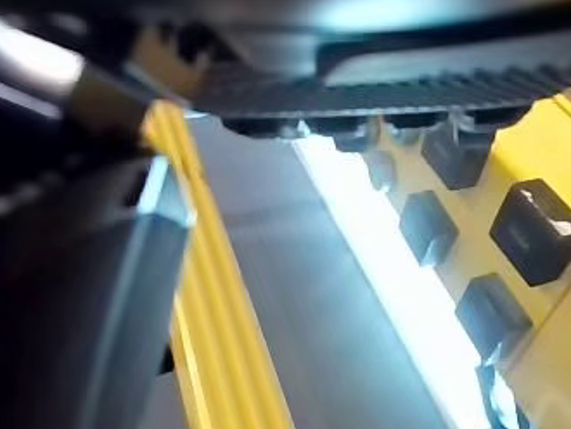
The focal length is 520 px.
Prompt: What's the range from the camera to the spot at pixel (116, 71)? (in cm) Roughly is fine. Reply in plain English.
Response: About 6 cm.

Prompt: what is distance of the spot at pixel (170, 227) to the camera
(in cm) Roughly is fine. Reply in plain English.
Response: 7 cm or so.

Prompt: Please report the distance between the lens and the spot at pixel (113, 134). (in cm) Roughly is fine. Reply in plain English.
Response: The camera is 6 cm from the spot at pixel (113, 134).

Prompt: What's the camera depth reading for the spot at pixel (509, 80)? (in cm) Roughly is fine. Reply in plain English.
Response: Looks like 6 cm.

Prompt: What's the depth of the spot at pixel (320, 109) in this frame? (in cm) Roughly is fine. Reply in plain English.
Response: Its depth is about 7 cm.

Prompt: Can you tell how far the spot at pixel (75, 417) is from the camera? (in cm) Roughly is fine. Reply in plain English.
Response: Close to 6 cm.

